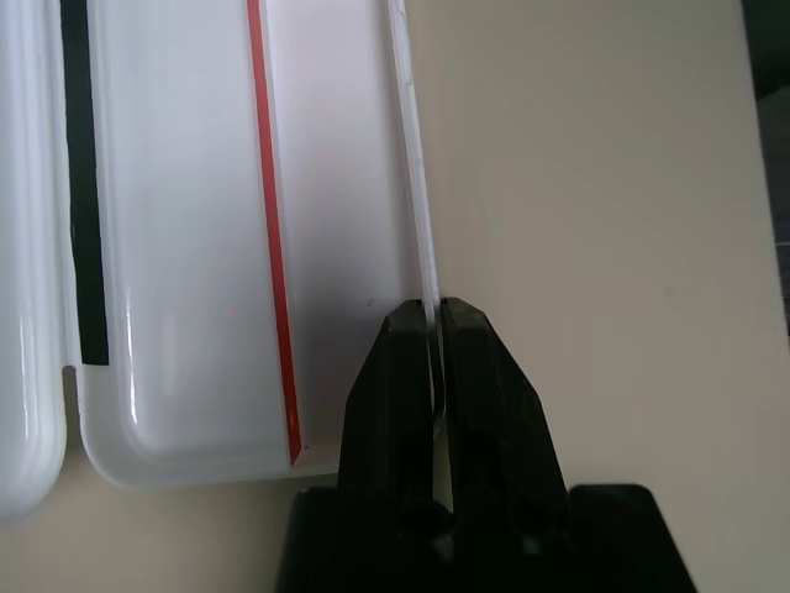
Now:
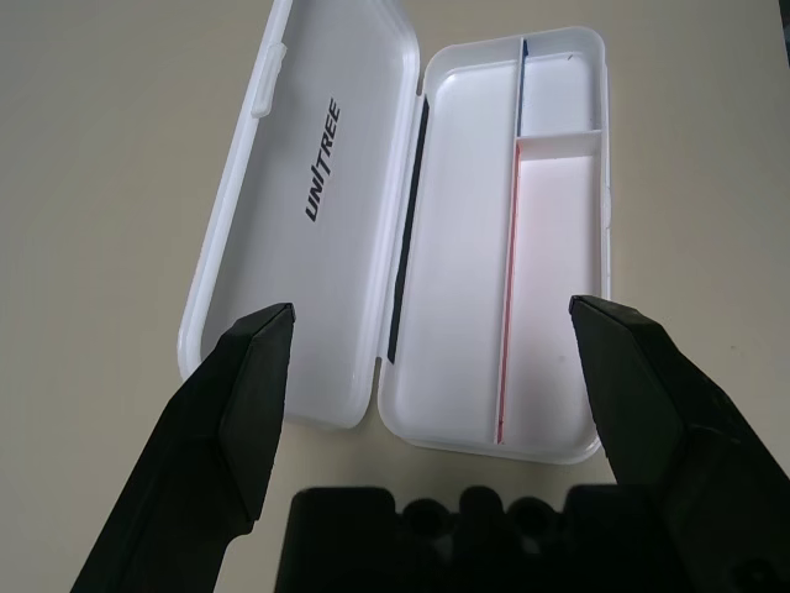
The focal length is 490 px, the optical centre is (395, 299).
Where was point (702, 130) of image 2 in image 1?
out of view
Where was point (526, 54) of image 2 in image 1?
out of view
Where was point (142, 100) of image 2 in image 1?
out of view
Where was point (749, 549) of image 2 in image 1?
on the gripper
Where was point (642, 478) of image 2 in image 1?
on the gripper
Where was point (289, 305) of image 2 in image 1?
out of view
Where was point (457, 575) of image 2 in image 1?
on the gripper
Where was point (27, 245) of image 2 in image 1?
out of view
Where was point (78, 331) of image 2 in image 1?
out of view
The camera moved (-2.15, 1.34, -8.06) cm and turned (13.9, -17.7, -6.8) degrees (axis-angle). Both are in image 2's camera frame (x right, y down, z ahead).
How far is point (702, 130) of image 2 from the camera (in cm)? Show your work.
Match in image 1: out of view, so can't triangulate
Depth: about 20.9 cm
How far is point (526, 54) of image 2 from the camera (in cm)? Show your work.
Match in image 1: out of view, so can't triangulate
Depth: about 24.8 cm
